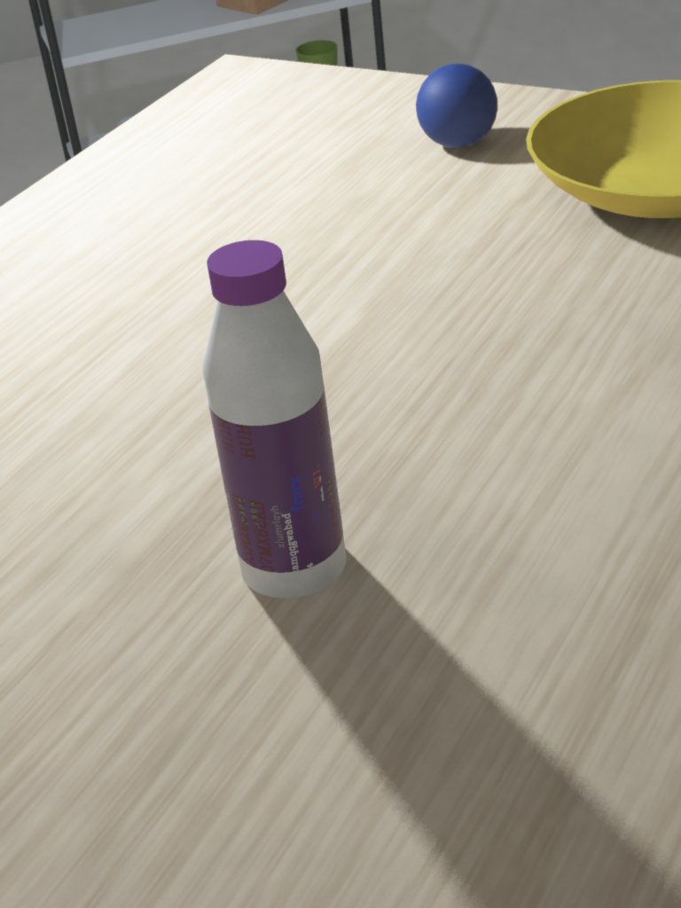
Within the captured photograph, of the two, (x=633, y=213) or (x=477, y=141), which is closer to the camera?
(x=633, y=213)

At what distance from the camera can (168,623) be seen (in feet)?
2.047

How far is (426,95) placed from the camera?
964 mm

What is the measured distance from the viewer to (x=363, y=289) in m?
0.846

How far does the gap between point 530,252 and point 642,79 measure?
246.9cm

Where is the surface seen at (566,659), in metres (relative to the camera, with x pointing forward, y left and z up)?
(0.582, -0.092, -0.084)

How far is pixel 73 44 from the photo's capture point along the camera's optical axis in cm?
238.2

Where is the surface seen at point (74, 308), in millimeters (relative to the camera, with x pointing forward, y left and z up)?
(864, 162, 89)

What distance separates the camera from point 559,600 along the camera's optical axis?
610 millimetres

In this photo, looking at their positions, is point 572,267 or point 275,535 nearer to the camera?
point 275,535

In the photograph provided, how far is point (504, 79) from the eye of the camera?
10.635 feet

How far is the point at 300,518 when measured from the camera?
605 mm

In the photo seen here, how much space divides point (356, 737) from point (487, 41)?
311.4cm

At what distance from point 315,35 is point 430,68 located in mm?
408

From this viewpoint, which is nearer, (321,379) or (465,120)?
(321,379)

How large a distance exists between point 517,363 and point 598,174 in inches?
8.84

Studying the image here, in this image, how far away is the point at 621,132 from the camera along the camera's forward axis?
95.6 centimetres

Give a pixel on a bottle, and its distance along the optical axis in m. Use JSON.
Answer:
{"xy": [271, 426], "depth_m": 0.575}
